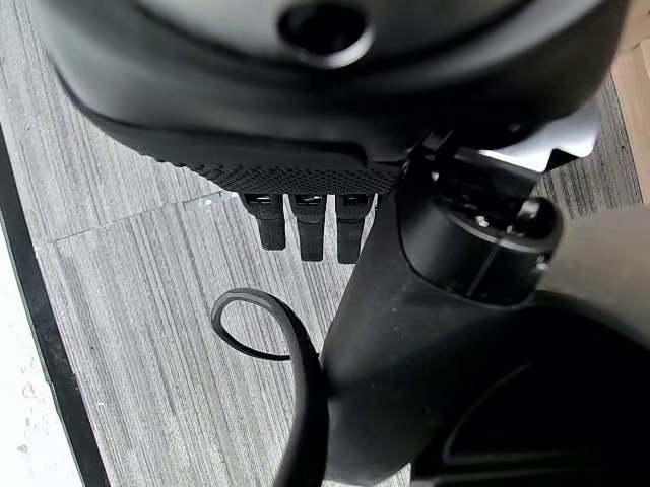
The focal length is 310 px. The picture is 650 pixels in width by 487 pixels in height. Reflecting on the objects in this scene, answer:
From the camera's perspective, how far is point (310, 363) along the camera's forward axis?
92 mm

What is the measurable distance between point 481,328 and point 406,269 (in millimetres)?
20

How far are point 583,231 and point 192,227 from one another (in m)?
0.674

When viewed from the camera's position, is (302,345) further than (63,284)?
No

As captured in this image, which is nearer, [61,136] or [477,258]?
[477,258]

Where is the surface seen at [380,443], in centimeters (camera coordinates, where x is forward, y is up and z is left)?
(8.6, -5.3, -1.1)

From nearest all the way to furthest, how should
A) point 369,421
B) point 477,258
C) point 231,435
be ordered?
point 477,258 → point 369,421 → point 231,435

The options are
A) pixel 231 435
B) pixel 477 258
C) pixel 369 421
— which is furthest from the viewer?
pixel 231 435

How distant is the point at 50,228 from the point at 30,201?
0.254ft

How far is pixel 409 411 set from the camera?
7.8 cm

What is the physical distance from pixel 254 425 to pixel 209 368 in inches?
5.84

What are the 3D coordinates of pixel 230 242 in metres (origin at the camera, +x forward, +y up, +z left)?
(0.627, 0.024, 0.227)

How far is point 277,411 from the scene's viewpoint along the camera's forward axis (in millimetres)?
623

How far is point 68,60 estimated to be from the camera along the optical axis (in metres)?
0.047

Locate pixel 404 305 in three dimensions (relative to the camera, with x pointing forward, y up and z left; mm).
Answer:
(68, -11, -14)

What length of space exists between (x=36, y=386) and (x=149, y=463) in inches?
11.38

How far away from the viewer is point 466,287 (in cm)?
6.1

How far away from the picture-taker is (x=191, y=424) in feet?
2.094

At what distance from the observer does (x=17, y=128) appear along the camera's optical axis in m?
0.664

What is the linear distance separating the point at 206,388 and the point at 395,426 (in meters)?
0.667

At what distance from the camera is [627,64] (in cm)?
49.4

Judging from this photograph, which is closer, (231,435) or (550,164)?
(550,164)

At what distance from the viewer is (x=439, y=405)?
7.5 centimetres
